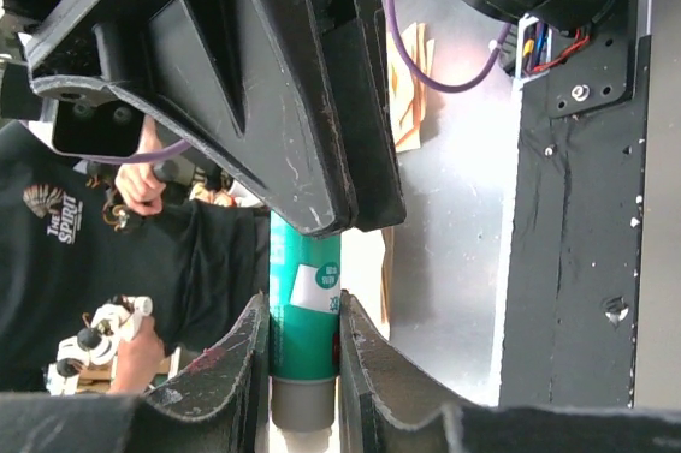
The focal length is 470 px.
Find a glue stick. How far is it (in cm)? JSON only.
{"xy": [305, 264], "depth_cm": 12.1}
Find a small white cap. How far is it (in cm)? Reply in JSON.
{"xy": [305, 445], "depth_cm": 12.3}
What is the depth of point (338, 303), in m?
0.127
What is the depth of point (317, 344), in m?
0.121
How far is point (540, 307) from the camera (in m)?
0.403
